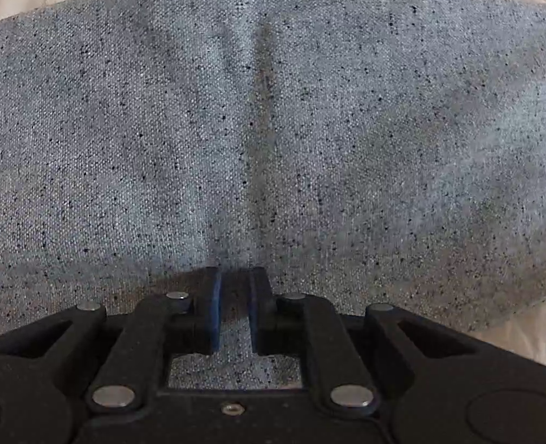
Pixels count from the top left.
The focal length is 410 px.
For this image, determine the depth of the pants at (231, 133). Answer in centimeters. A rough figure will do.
I'd estimate 16 centimeters.
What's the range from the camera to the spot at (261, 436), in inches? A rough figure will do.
The depth is 2 inches.
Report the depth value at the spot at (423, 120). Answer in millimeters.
That's 171 millimeters.
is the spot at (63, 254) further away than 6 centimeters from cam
yes
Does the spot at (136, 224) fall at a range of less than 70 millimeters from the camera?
no
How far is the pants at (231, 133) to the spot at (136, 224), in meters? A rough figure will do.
Close to 0.05 meters.
